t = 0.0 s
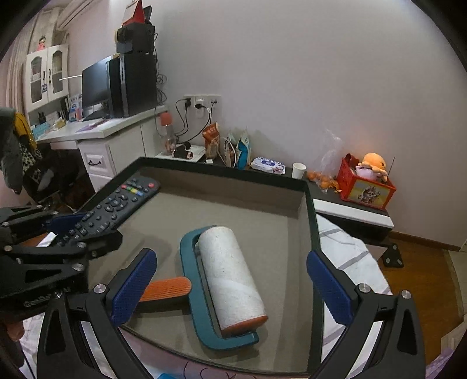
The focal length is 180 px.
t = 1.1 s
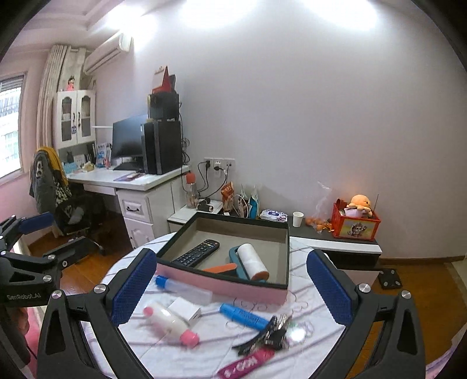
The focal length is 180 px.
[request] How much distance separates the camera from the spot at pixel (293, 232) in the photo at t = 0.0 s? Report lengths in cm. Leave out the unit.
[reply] 23.0
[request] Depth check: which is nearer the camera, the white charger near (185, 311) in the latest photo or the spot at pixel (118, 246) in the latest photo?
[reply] white charger near (185, 311) in the latest photo
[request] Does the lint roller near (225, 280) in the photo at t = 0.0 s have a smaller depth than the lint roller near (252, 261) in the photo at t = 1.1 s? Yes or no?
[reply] Yes
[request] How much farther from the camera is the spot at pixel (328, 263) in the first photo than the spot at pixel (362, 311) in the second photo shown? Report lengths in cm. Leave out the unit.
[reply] 3.9
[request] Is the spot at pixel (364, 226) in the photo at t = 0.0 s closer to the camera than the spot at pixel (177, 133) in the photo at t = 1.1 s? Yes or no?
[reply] Yes
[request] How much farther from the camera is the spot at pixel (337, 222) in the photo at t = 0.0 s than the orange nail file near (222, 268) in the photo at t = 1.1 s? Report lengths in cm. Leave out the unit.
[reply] 38.8
